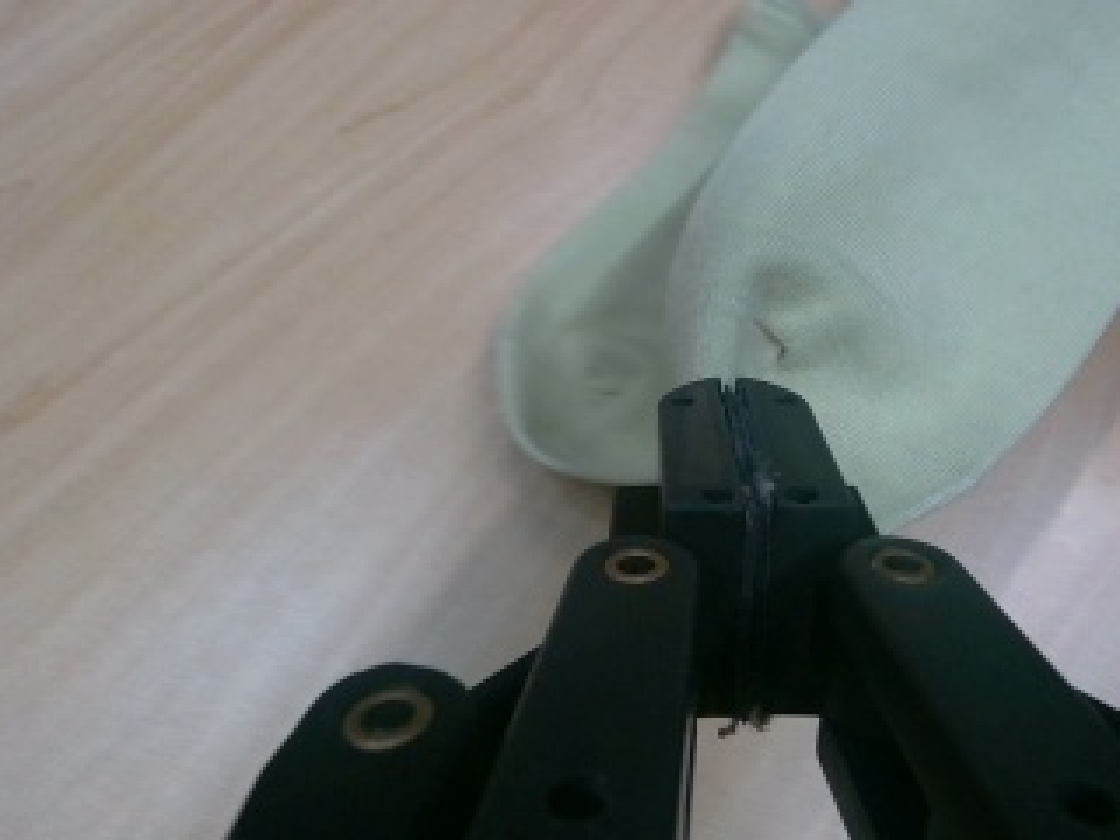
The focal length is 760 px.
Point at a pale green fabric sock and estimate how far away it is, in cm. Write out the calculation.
Position in the image: (971, 159)
Edge pixels: (787, 67), (1072, 371)
Size in pixels = √((1072 − 787)² + (371 − 67)²) = 417 px
True size ≈ 7.2 cm
Depth = focal length × true size ÷ size in pixels = 760 × 7.2 ÷ 417 = 13.1 cm
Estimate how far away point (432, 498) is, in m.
0.183
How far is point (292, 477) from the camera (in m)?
0.184
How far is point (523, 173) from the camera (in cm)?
21.9
